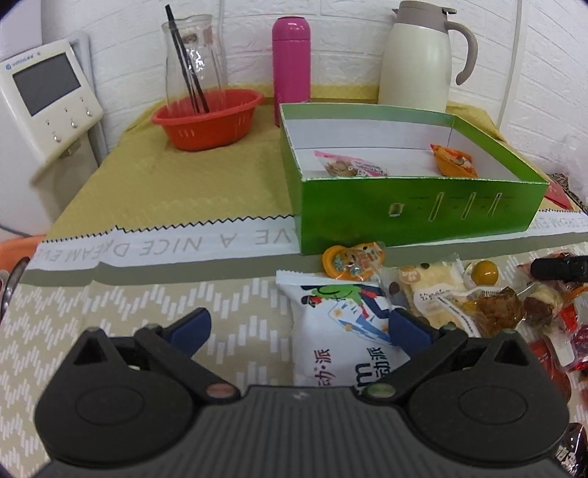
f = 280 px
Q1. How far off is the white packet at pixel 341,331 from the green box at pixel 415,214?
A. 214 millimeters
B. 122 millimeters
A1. B. 122 millimeters

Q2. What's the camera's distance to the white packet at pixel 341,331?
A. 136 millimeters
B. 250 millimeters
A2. A. 136 millimeters

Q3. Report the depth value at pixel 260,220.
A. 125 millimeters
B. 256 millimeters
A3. B. 256 millimeters

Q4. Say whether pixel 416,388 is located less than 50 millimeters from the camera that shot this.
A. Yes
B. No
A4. B. No

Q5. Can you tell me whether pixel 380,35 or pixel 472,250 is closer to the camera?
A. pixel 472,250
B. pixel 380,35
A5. A. pixel 472,250

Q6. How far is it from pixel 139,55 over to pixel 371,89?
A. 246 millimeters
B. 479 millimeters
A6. B. 479 millimeters

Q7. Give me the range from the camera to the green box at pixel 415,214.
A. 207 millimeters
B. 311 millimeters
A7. A. 207 millimeters

